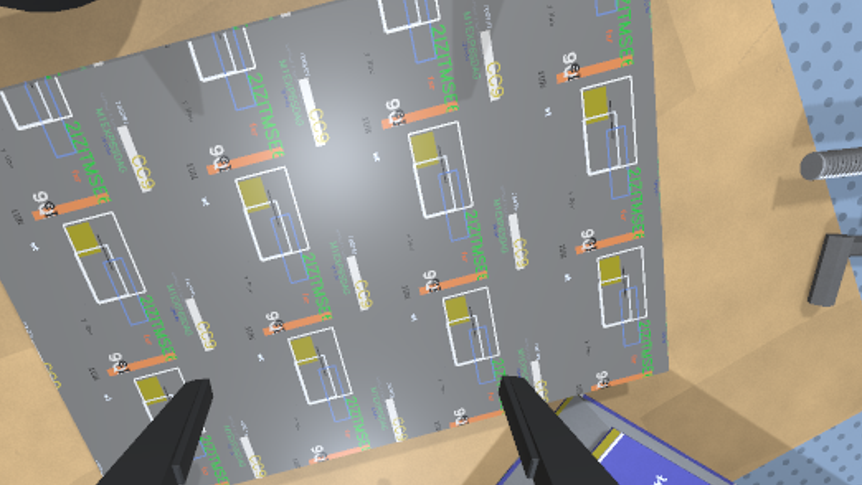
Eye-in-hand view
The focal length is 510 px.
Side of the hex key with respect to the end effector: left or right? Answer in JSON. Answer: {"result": "right"}
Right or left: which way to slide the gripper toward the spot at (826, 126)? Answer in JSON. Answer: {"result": "right"}
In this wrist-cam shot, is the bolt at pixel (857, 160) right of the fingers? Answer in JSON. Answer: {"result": true}
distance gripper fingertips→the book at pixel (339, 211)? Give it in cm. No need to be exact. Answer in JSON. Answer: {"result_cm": 7}
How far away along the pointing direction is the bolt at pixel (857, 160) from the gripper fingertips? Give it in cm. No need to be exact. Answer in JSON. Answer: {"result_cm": 8}
